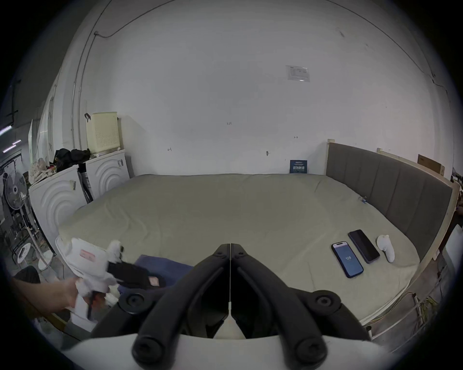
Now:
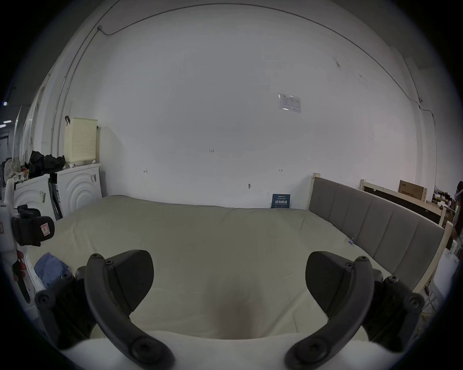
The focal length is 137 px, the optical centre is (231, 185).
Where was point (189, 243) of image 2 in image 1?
[213, 201]
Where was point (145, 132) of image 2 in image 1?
[165, 114]
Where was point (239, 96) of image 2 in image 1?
[248, 71]
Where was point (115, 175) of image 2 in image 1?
[140, 158]
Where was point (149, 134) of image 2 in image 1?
[168, 115]
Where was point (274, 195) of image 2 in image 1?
[292, 161]
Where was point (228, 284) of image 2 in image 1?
[248, 228]
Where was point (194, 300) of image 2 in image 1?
[217, 241]
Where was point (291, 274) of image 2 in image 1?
[305, 222]
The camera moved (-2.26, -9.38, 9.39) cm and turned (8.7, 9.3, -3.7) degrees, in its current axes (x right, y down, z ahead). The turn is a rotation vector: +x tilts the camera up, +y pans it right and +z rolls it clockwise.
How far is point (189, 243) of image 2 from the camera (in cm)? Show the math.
In image 1: (213, 201)
Lens distortion: too large to triangulate
Depth by eye ≈ 60.6 cm
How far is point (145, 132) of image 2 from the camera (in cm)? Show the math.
In image 1: (165, 114)
Lens distortion: too large to triangulate
Depth by eye ≈ 105.7 cm
